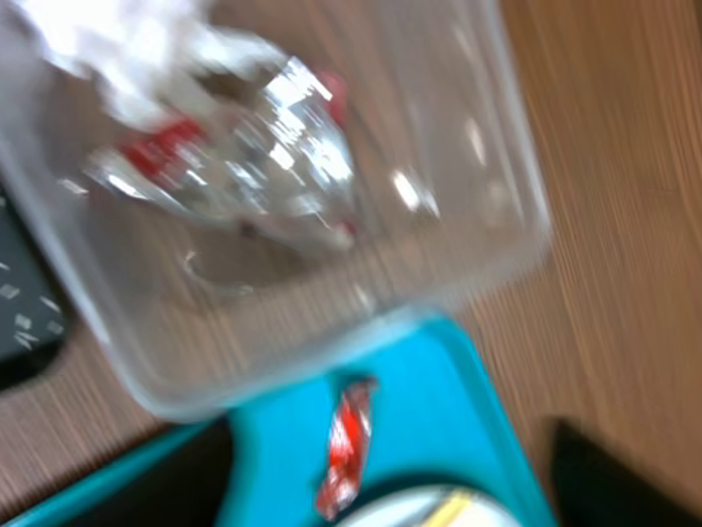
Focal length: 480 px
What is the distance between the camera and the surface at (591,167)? 12.4 inches
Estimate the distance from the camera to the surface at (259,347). 11.3 inches
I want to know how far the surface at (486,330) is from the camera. 12.4 inches
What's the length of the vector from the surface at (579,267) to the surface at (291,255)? 7.9 inches
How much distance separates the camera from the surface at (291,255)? 11.1 inches
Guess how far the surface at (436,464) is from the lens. 12.5 inches
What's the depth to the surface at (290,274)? 11.2 inches
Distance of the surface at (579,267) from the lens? 12.8 inches
